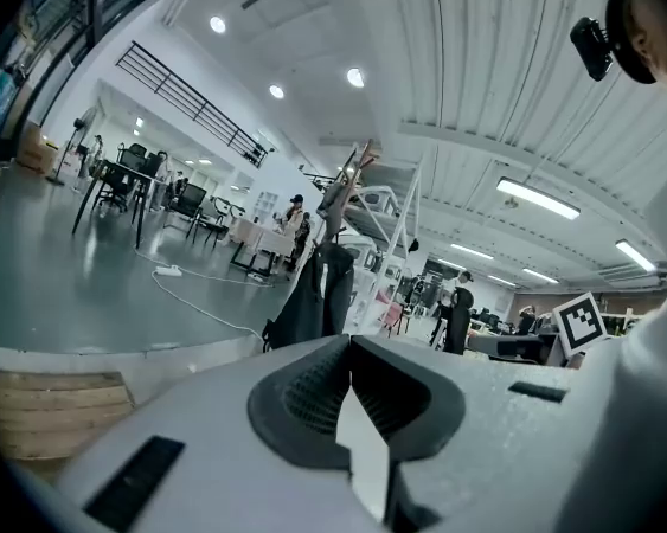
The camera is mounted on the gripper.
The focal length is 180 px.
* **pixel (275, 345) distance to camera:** 0.48 m
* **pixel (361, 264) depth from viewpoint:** 1.02 m
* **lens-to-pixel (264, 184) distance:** 3.80 m
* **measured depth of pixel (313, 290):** 0.48 m
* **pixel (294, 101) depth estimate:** 2.89 m
